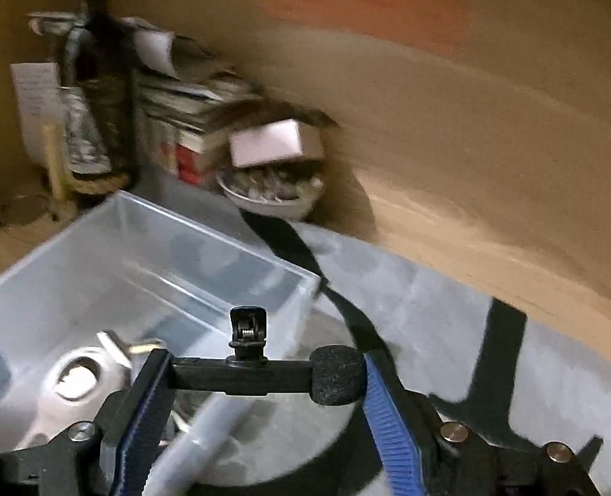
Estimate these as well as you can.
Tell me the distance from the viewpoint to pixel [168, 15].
396 mm

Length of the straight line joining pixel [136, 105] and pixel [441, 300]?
339 mm

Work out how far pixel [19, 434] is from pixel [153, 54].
329 mm

